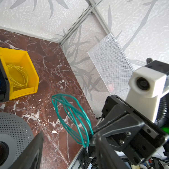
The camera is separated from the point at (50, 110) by 47 cm.
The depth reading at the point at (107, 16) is 70 cm.
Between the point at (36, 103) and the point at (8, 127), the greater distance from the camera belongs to the point at (36, 103).
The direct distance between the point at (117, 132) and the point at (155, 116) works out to 7 cm.
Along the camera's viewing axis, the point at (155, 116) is 17 cm out.
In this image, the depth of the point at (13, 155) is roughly 23 cm.
